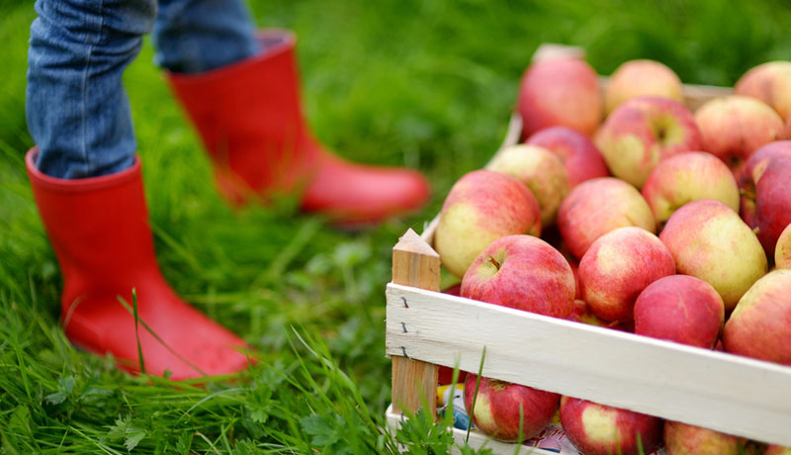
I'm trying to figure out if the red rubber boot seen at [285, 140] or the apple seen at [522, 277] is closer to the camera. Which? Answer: That's the apple.
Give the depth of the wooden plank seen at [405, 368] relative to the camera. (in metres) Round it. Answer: The depth is 0.63m.
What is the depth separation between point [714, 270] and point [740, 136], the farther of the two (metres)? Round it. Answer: By about 0.12m.
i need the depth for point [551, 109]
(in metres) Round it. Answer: Close to 0.86m.
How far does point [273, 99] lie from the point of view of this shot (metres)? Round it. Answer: 0.94m, roughly.
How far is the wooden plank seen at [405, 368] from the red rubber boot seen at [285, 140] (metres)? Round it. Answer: It comes to 0.40m.
